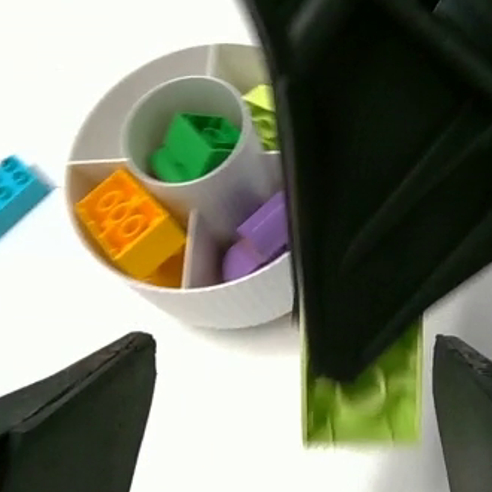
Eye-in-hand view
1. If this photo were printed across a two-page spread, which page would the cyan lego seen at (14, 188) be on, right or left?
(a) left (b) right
a
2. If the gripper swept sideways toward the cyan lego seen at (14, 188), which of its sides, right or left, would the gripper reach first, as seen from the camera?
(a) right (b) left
a
